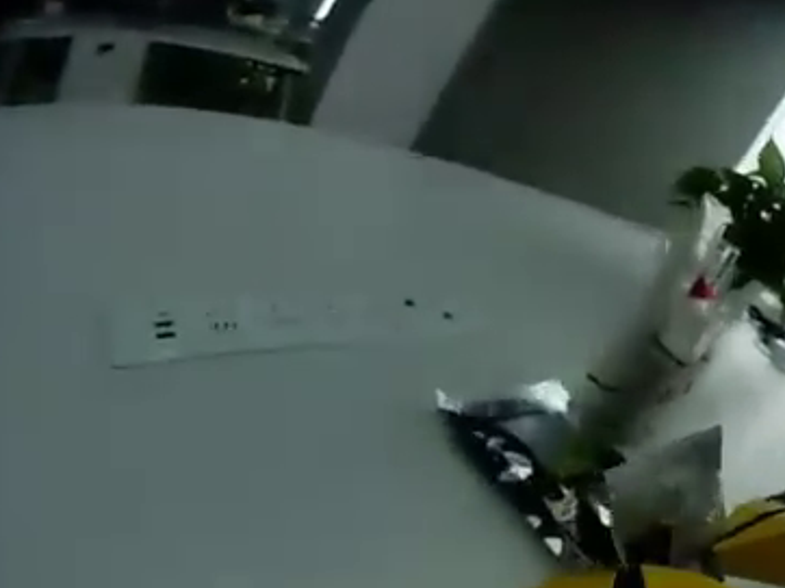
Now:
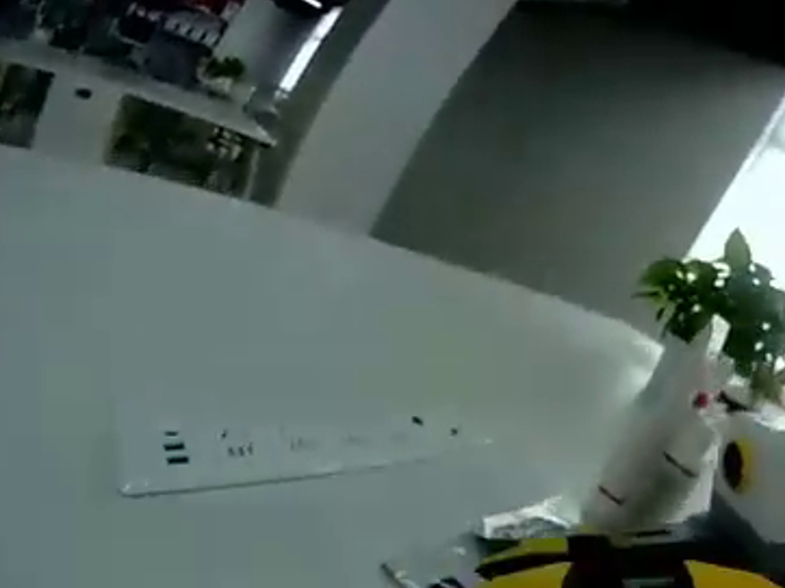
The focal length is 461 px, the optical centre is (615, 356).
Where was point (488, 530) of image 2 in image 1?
[462, 406]
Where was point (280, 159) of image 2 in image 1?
[315, 84]
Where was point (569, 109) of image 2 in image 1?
[611, 28]
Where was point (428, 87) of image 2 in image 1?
[465, 10]
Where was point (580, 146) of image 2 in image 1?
[622, 64]
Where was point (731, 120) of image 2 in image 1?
[777, 43]
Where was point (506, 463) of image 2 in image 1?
[490, 345]
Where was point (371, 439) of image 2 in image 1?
[359, 317]
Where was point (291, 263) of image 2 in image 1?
[310, 175]
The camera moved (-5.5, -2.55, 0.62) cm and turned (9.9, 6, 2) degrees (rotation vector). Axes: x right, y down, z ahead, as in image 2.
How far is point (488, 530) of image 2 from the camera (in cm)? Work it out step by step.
In image 1: (462, 406)
Lens distortion: too large to triangulate
Depth: about 25.9 cm
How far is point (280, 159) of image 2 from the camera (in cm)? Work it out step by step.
In image 1: (315, 84)
Lens distortion: too large to triangulate
Depth: about 181.9 cm
